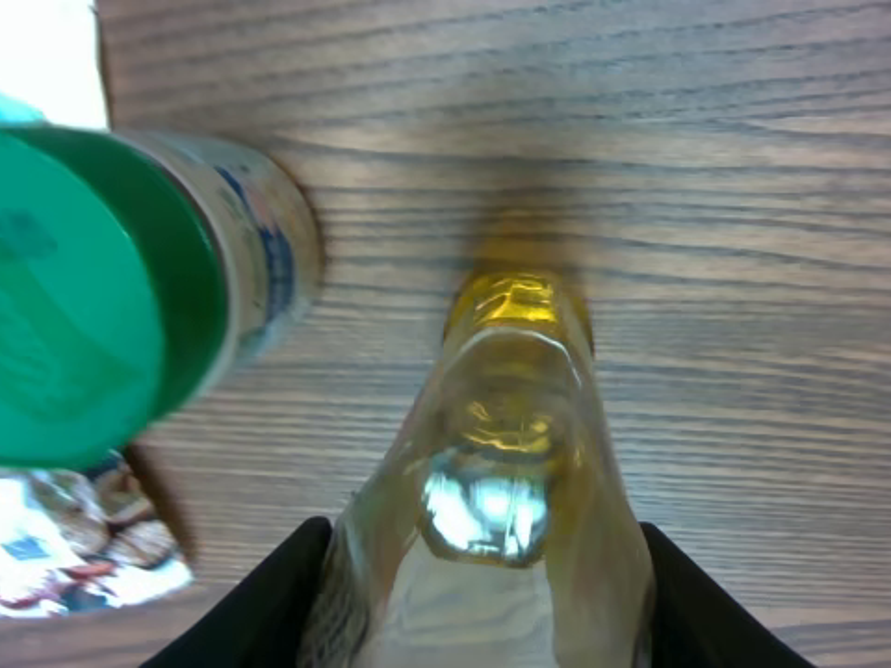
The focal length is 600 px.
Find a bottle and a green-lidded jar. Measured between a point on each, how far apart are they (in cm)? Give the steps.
Bottle: pixel (489, 568), depth ≈ 7.3 cm
Green-lidded jar: pixel (117, 253), depth ≈ 10.5 cm
Offset across the image ≈ 7.8 cm
Depth offset = 10.5 - 7.3 = 3.2 cm
Distance = sqrt(offset across the image^2 + depth offset^2) = sqrt(7.8^2 + 3.2^2) = 8.4 cm
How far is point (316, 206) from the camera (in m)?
0.184
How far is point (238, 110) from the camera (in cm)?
17.7
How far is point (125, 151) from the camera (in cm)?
11.8
